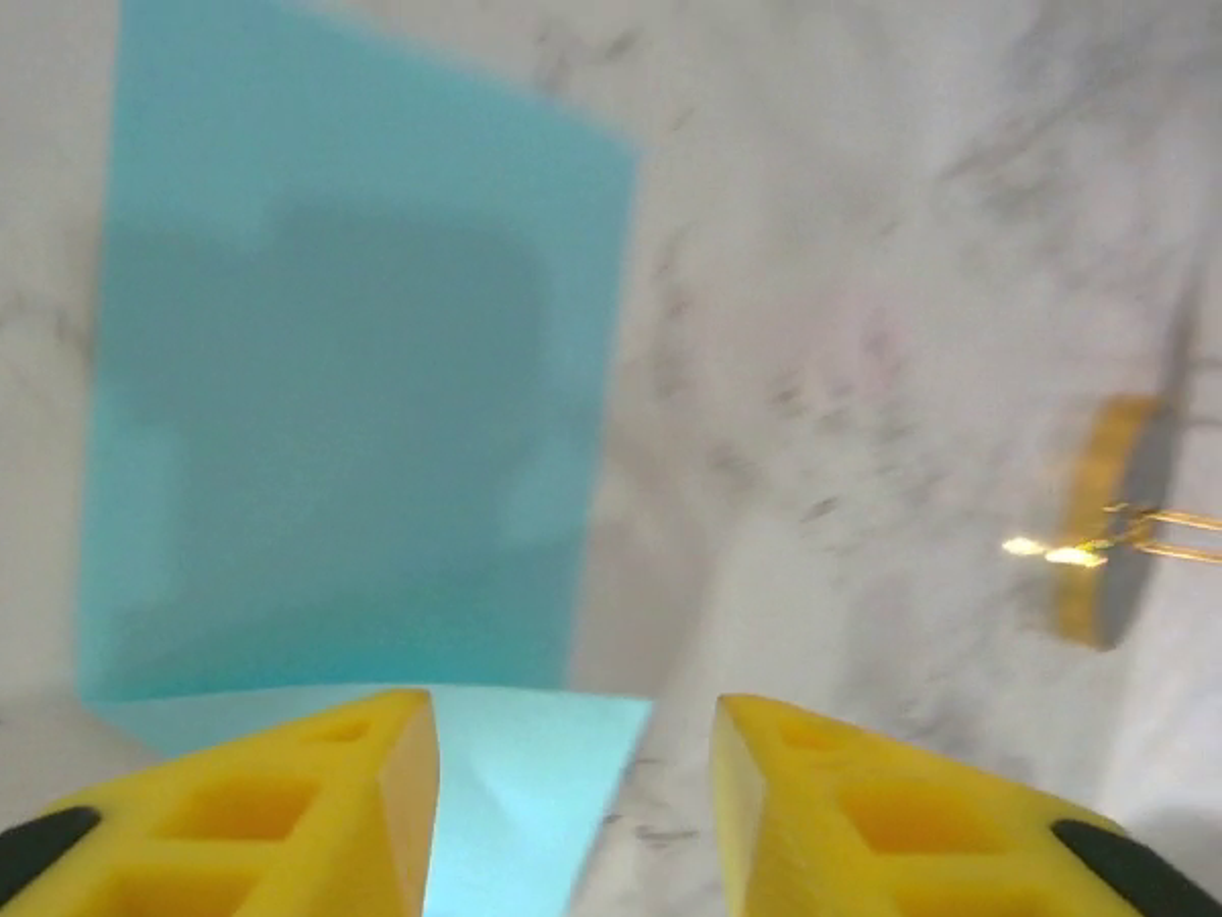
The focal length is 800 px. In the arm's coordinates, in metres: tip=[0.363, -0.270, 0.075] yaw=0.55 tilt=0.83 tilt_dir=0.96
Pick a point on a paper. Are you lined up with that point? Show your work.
Paper: at (347, 388)
Spot straight below the gripper: (323, 598)
Offset right in the image: about 0.007 m
Offset up in the image: about 0.037 m
Image right, in the arm's axes = (cos(yaw), sin(yaw)) = (cos(0.55), sin(0.55)) = (0.853, 0.523)
Image up, in the arm's axes = (-sin(yaw), cos(yaw)) = (-0.523, 0.853)
Move = offset right * image right + offset up * image up = 0.007 * (0.853, 0.523) + 0.037 * (-0.523, 0.853) = (-0.013, 0.035) m
Target = tip + move = (0.363, -0.270) + (-0.013, 0.035) = (0.350, -0.235) m
Distance to move = sqrt((-0.013)^2 + 0.035^2) = 0.037 m
Lined up (within 0.02 m)? 0.037 >= 0.02, so no
